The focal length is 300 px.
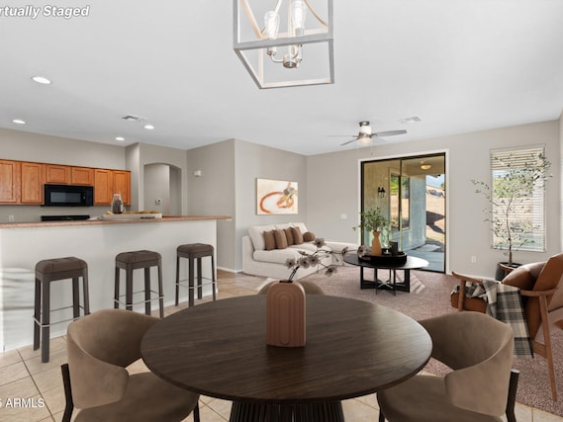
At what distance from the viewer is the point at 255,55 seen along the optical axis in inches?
105

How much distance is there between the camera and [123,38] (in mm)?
2449

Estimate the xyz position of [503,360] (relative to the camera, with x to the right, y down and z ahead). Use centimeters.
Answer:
(76, 51, 100)

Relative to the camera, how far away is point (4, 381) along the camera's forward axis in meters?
2.23

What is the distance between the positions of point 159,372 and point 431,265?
6086mm

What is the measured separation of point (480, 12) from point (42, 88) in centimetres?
434

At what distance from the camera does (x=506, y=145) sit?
4.83 m

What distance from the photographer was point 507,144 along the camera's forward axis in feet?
15.8

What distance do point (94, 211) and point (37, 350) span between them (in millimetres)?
4057

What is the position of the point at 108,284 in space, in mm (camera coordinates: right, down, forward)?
(-1889, 801, 3340)

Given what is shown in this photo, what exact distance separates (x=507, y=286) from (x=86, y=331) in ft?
8.31

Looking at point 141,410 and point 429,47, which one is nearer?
point 141,410

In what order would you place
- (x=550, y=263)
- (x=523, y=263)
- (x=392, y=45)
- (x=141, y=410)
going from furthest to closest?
(x=523, y=263) > (x=392, y=45) > (x=550, y=263) > (x=141, y=410)

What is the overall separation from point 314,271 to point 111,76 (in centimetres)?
433

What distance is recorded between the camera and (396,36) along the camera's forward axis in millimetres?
2345

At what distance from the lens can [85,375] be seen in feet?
3.48

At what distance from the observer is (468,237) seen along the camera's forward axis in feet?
17.1

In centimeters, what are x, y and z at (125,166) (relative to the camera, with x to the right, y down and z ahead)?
(-334, -95, 653)

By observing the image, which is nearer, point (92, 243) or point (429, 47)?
point (429, 47)

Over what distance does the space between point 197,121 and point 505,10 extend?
3921 millimetres

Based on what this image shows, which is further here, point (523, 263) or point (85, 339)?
point (523, 263)

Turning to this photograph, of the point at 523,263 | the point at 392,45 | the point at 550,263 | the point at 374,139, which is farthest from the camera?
the point at 374,139

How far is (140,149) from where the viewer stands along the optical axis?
618 cm
